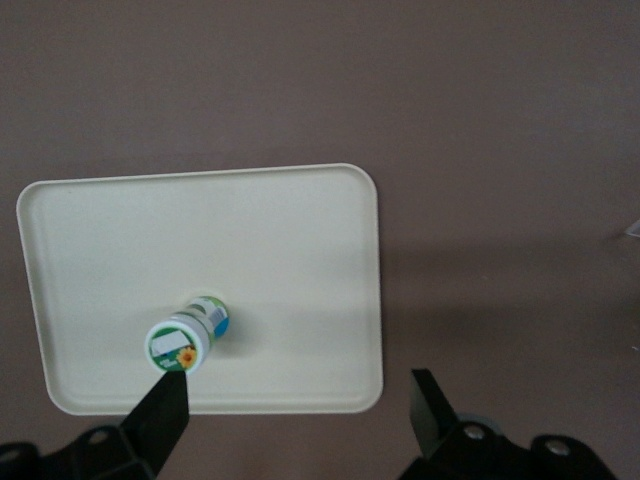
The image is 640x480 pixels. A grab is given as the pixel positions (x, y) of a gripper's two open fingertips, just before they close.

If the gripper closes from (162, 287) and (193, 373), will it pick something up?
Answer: Yes

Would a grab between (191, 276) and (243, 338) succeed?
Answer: No

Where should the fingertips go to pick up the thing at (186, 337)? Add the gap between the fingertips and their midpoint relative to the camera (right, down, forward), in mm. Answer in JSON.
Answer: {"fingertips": [[161, 305], [218, 362]], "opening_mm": 73, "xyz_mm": [-123, 86, 351]}

